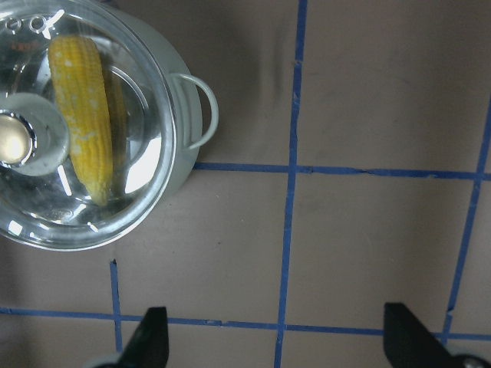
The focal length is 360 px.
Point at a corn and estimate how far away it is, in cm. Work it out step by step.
Pixel: (74, 57)
Opposite edges: (70, 36), (101, 205)
Size in the image = √((101 − 70)² + (205 − 36)²) = 172 px
Real size ≈ 17.7 cm
Distance = focal length × real size / size in the image = 360 × 17.7 / 172 = 37.0 cm
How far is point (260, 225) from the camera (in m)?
0.480
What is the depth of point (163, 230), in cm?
49.0
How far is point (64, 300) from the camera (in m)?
0.526
